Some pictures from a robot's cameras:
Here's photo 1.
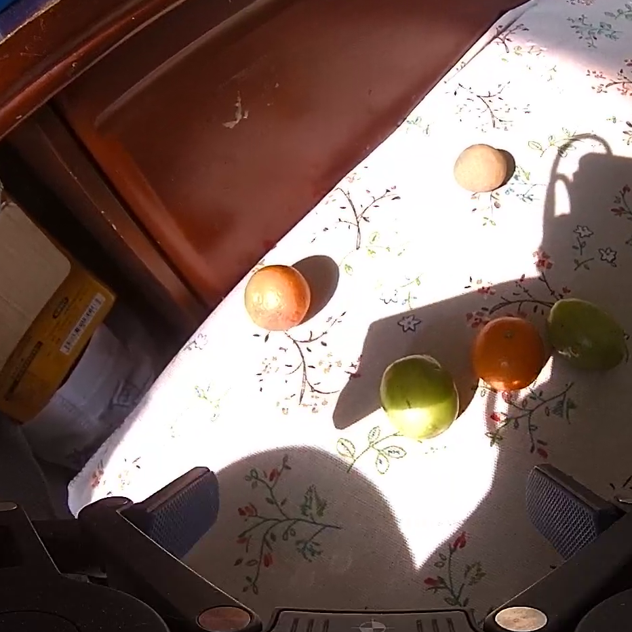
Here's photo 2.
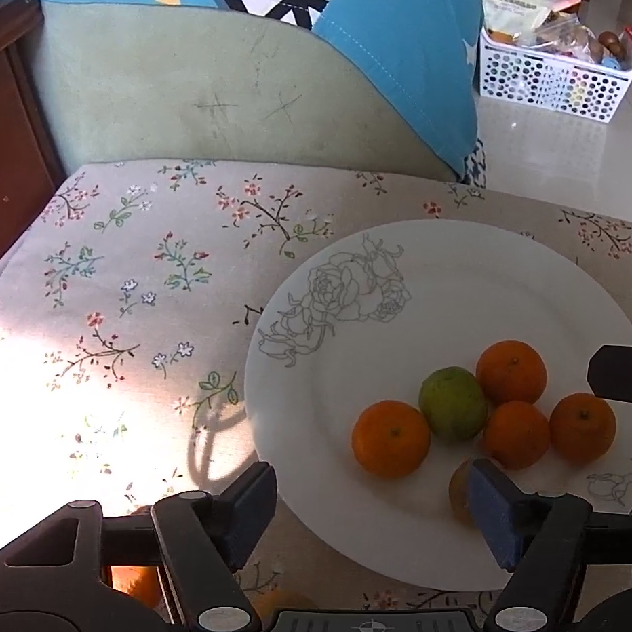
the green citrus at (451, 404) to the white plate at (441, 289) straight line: 3.4 inches
